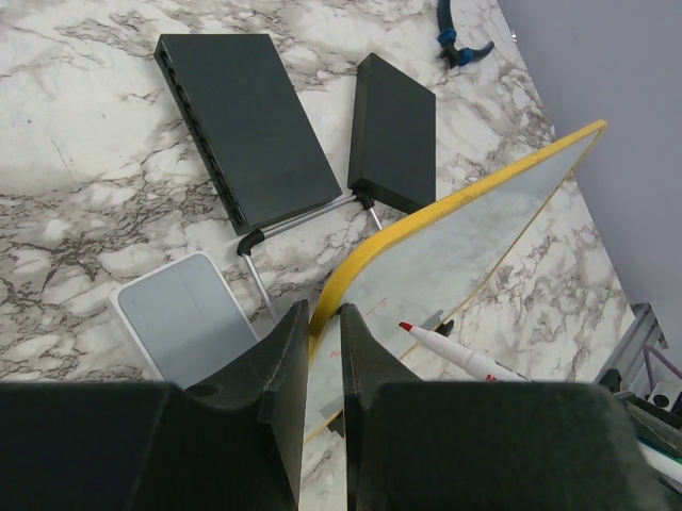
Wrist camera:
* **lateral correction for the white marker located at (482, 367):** Right
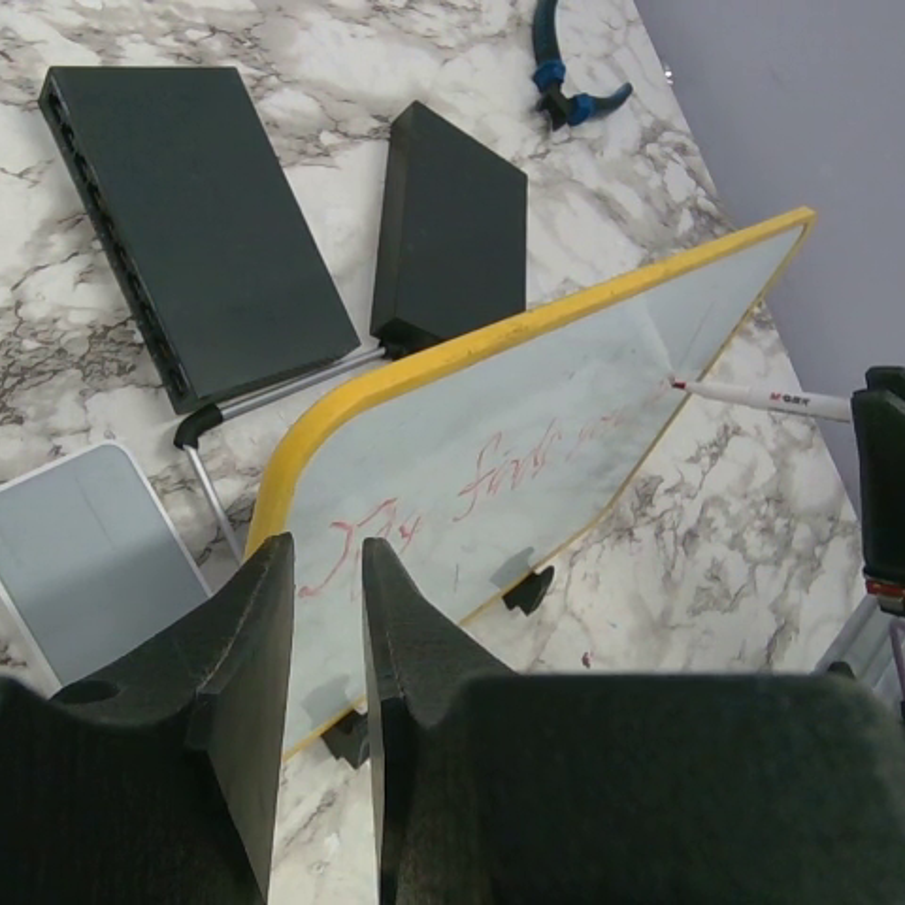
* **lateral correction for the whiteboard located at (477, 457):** Right
